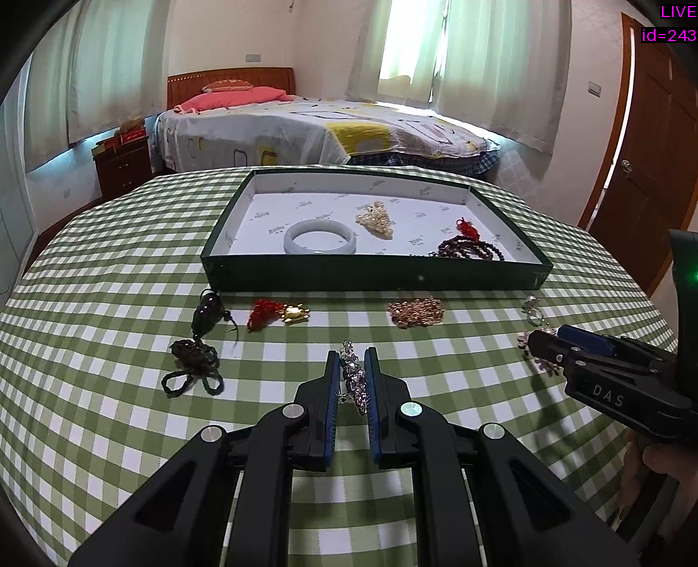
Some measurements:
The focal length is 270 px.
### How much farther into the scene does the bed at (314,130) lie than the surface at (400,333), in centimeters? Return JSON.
{"answer_cm": 35.1}

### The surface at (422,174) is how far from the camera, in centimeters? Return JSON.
{"answer_cm": 54.0}

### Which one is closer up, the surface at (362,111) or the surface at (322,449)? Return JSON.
{"answer": "surface at (322,449)"}

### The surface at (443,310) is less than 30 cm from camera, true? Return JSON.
{"answer": true}

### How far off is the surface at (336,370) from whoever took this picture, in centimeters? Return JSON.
{"answer_cm": 10.0}

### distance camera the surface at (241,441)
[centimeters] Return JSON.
{"answer_cm": 6.4}

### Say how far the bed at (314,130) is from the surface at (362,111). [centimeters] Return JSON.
{"answer_cm": 65.7}

